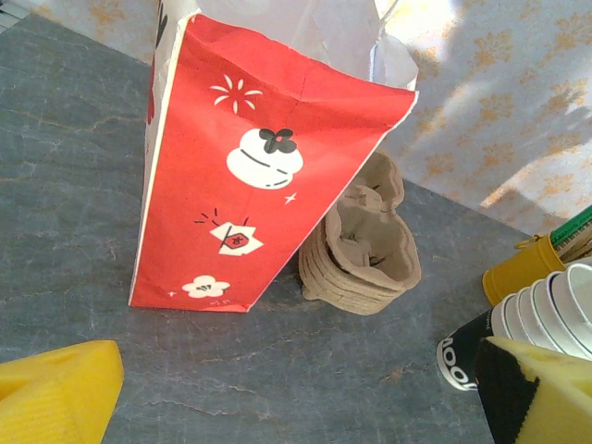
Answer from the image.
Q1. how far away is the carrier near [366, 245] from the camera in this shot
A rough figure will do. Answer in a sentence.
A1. The photo places the carrier near [366, 245] at a depth of 400 mm.

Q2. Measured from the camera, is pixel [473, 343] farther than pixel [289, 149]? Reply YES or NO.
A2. YES

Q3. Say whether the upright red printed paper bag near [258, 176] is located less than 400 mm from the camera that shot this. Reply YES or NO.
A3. YES

